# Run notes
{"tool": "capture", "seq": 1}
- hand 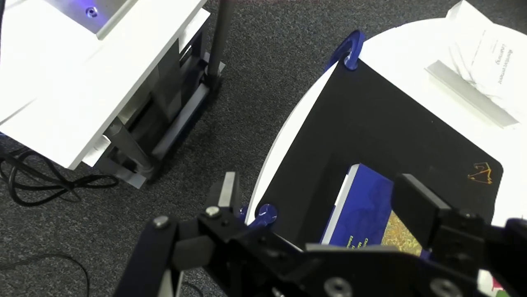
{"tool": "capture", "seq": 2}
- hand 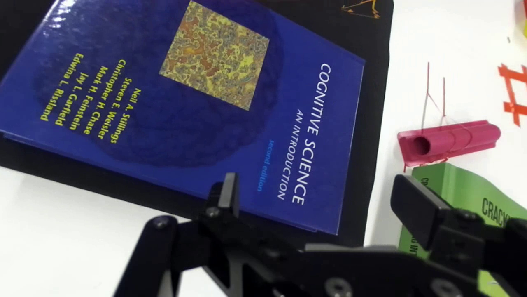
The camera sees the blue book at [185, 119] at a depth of 21.2 cm.
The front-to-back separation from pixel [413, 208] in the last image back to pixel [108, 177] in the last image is 8.1 cm.
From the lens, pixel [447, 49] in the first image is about 57.1 cm away.
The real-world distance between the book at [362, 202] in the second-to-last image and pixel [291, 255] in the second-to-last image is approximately 41.3 cm.
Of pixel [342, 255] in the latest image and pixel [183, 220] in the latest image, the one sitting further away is pixel [183, 220] in the latest image.
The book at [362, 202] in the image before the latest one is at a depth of 46.2 cm.
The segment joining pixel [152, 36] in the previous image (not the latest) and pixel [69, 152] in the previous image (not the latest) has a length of 20.9 cm.
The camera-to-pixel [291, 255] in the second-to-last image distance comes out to 8.5 cm.
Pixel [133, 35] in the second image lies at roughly 21.2 cm from the camera.
